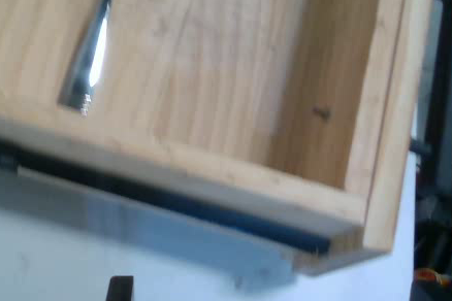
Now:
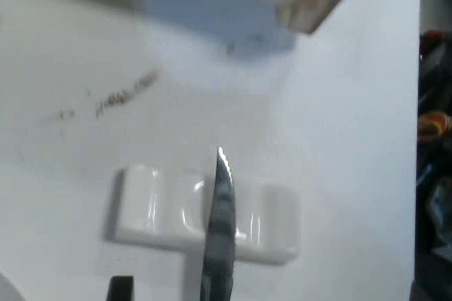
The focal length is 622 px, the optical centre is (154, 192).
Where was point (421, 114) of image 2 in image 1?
[414, 264]
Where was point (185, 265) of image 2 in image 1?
out of view
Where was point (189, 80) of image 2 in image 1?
out of view
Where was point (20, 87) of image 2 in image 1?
out of view
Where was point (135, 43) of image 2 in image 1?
[151, 281]
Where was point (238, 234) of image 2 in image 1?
out of view
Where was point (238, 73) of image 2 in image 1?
out of view
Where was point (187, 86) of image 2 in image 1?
out of view
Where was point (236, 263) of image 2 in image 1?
out of view
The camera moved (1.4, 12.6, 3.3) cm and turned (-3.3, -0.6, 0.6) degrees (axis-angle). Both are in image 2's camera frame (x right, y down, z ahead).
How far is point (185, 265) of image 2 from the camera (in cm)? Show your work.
Same point in image 1: out of view, so can't triangulate
Depth by eye ≈ 35.0 cm
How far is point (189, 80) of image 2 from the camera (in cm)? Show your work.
Same point in image 1: out of view, so can't triangulate
Depth by eye ≈ 38.1 cm
